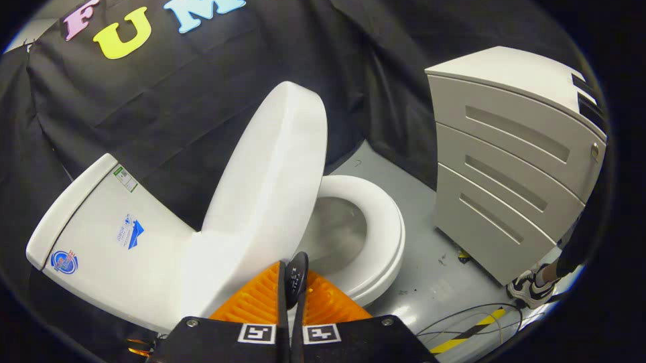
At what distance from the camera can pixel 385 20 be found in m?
0.671

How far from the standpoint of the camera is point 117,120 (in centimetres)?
62.5

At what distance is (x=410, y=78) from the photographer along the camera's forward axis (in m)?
0.837

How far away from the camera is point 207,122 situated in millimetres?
904

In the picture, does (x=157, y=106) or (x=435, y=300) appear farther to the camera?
(x=157, y=106)

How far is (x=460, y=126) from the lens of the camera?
378 mm

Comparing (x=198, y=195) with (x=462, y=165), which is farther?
(x=198, y=195)

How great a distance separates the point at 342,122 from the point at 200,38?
0.978m

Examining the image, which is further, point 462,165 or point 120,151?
point 120,151

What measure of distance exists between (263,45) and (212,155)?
0.709m

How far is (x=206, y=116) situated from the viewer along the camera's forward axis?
34.92 inches

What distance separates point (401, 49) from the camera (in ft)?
2.464

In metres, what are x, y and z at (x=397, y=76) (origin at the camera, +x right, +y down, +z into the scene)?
(0.392, -0.588, 0.917)

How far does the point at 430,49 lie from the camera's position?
626mm

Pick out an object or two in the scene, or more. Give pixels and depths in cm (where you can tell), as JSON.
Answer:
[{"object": "cistern", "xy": [110, 240]}, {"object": "bowl", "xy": [336, 234]}, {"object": "toilet lid", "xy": [270, 184]}, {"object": "grey drawer cabinet", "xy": [512, 157]}, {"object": "toilet seat", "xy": [378, 230], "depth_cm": 35.0}, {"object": "grey floor", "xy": [435, 284], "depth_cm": 58.9}]

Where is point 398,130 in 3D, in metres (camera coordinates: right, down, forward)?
(0.417, -0.310, 1.094)

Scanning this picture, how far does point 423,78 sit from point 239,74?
866 mm

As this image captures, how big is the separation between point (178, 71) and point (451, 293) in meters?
1.522
